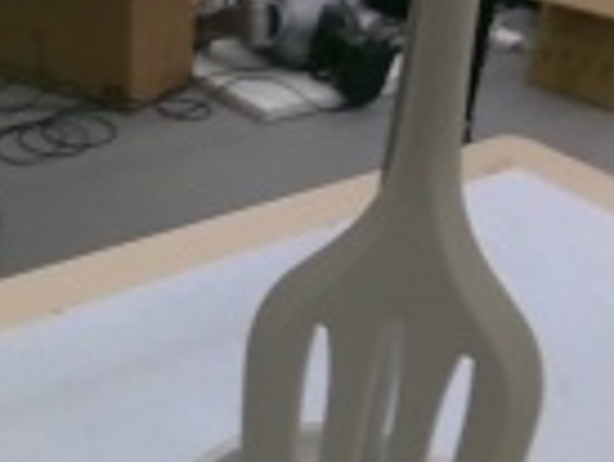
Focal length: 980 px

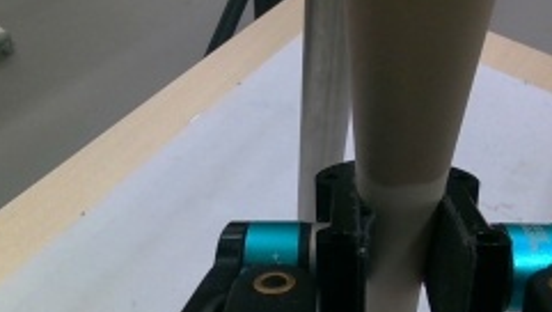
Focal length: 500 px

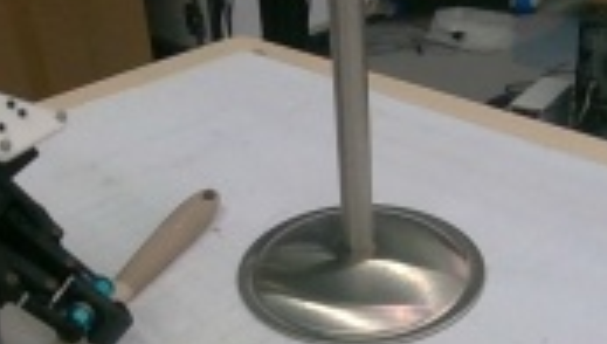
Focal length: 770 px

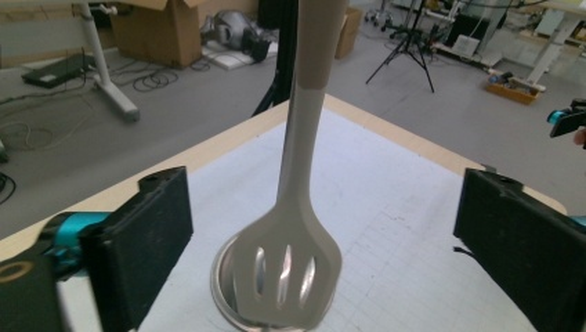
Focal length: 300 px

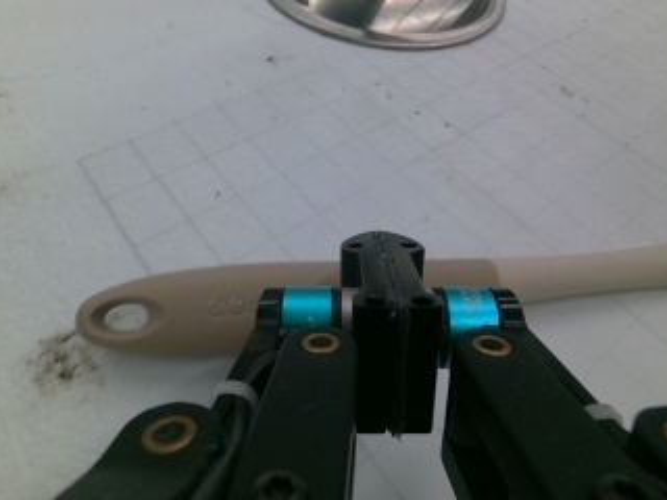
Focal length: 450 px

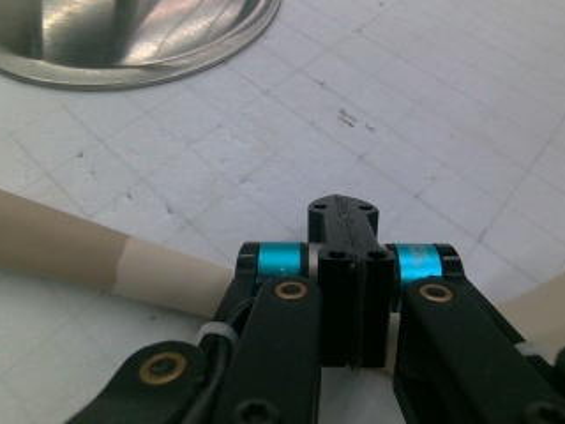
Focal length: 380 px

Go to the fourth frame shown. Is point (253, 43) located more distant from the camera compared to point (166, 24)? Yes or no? Yes.
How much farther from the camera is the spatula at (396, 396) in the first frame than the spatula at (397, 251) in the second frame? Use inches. 6.6 inches.
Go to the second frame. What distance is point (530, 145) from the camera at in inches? 18.6 inches.
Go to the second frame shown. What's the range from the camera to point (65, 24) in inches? 68.1 inches.
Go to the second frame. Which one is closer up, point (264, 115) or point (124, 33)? Point (264, 115).
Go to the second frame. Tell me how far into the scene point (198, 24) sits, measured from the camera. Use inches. 68.6 inches.
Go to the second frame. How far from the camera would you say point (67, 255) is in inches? 15.8 inches.
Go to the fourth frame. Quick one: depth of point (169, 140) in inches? 61.1 inches.
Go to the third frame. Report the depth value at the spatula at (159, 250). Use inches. 19.1 inches.
